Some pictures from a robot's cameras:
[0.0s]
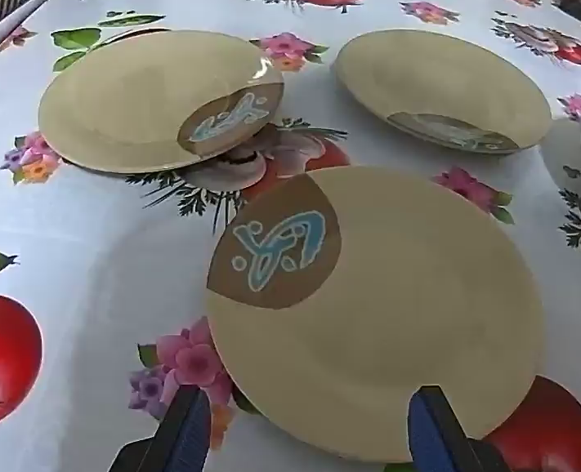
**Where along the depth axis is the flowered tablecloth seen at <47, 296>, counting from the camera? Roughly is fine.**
21 centimeters

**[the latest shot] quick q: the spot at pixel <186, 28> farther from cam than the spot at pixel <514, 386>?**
yep

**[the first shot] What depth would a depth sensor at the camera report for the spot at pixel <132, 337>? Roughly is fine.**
20 centimeters

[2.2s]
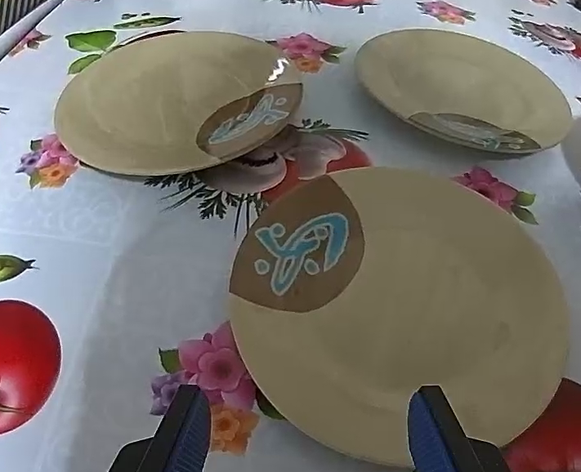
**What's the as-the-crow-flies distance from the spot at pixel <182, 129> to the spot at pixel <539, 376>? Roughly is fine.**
22 centimeters

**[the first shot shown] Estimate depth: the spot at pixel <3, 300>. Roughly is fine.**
21 centimeters

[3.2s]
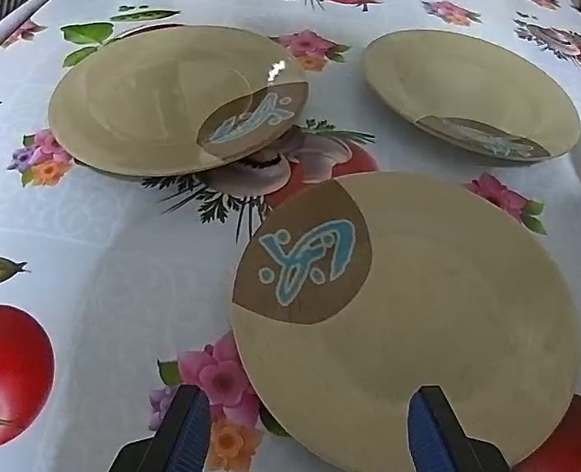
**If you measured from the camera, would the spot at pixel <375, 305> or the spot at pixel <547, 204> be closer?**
the spot at pixel <375, 305>

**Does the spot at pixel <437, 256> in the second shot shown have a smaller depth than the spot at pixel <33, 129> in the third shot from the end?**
yep

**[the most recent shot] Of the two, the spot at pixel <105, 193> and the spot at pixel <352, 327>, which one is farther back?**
the spot at pixel <105, 193>

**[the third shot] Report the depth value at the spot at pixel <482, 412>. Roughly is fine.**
18 centimeters

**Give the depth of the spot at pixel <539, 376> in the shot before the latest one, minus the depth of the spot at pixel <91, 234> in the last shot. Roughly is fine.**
-4 centimeters

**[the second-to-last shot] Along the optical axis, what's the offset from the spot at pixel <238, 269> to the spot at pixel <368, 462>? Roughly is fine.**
-4 centimeters

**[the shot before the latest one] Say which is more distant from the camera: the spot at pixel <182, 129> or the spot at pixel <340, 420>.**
the spot at pixel <182, 129>

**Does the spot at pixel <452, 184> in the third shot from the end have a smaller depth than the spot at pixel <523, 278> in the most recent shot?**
nope

